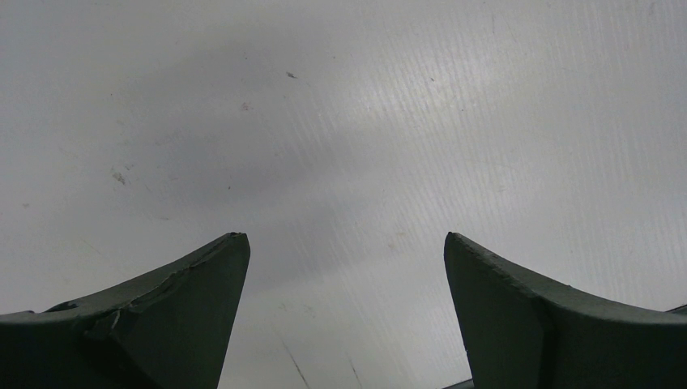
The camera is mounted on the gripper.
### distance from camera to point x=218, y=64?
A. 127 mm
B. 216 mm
B. 216 mm

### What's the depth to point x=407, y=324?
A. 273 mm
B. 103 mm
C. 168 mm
A. 273 mm

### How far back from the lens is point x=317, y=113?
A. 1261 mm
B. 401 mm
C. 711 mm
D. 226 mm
D. 226 mm

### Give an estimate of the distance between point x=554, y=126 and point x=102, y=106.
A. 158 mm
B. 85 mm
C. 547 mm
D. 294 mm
D. 294 mm

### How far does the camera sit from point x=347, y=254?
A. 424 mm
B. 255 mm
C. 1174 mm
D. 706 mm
B. 255 mm

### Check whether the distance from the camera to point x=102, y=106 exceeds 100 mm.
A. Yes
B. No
A. Yes

